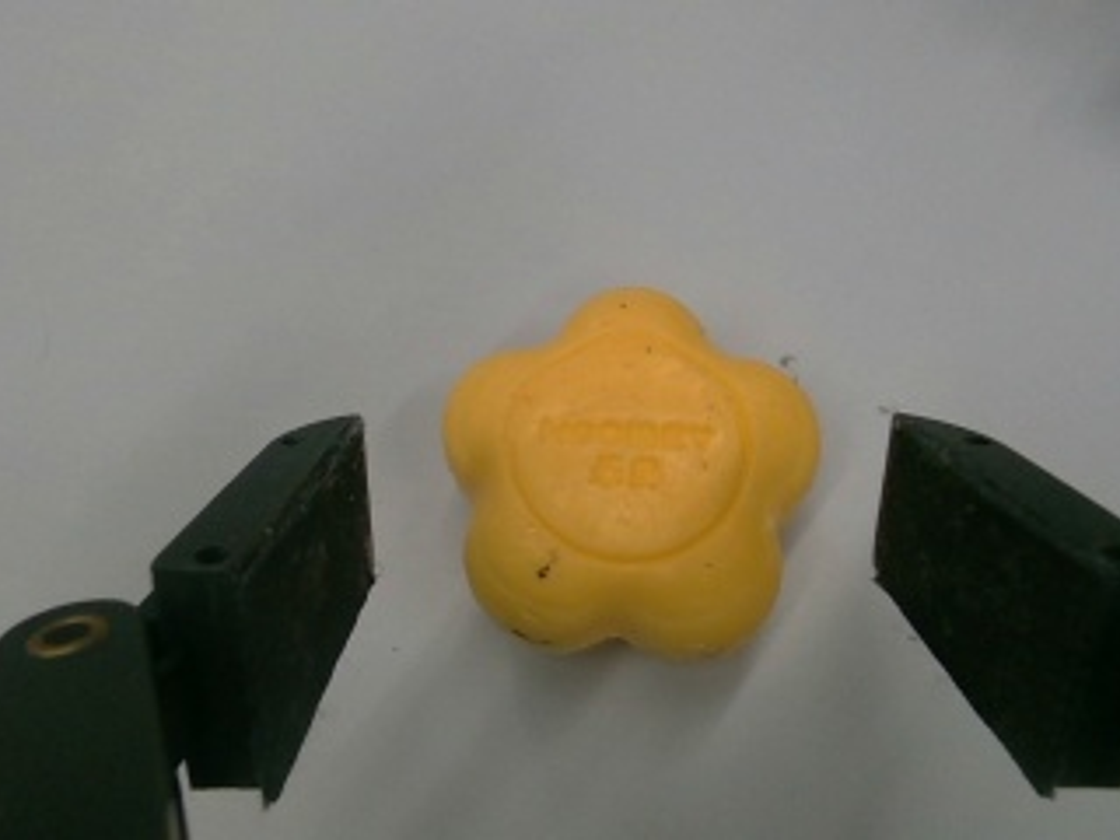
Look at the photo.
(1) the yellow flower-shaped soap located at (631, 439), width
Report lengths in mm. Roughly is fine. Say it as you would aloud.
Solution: Fifty-nine millimetres
